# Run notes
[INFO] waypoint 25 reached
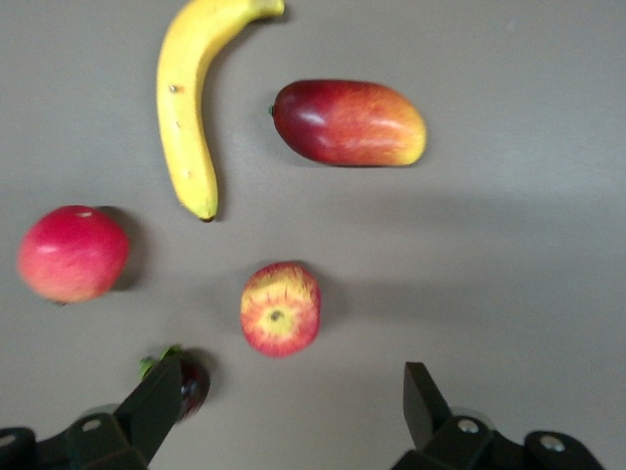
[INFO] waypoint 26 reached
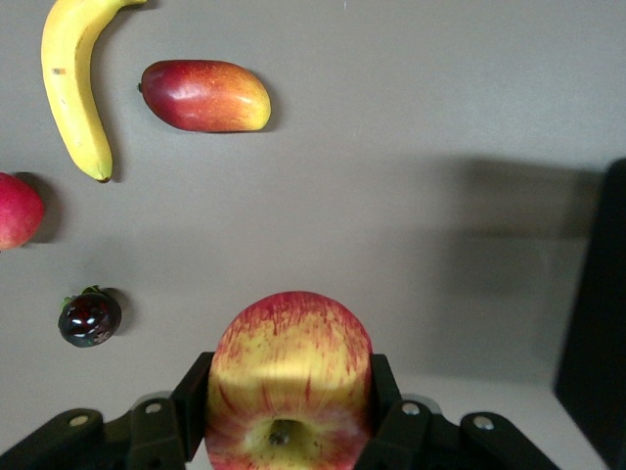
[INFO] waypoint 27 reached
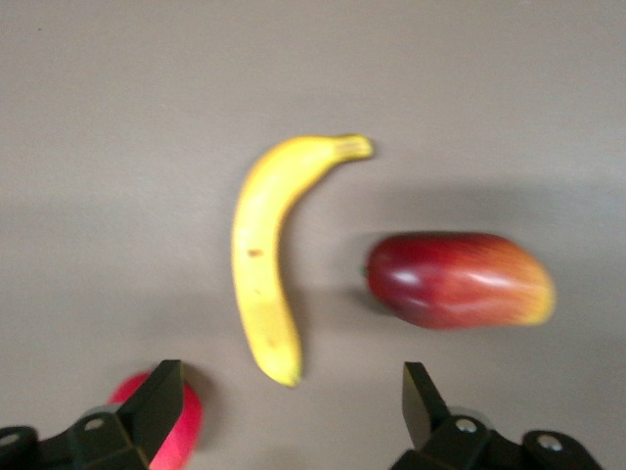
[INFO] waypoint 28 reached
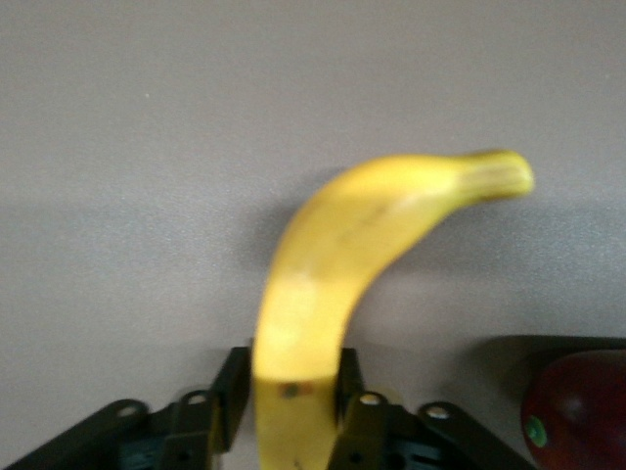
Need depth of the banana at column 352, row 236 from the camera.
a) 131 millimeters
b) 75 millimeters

a)

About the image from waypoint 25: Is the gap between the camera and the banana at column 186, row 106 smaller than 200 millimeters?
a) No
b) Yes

a)

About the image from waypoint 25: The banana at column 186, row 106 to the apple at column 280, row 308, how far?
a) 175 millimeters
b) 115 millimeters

a)

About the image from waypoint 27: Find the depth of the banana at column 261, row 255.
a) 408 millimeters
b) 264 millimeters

b)

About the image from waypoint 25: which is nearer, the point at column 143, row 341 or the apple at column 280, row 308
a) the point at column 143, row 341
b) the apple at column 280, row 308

b)

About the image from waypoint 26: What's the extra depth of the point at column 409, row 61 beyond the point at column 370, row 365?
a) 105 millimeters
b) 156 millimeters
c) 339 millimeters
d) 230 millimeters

d)

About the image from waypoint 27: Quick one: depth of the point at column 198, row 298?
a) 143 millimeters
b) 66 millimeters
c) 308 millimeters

c)

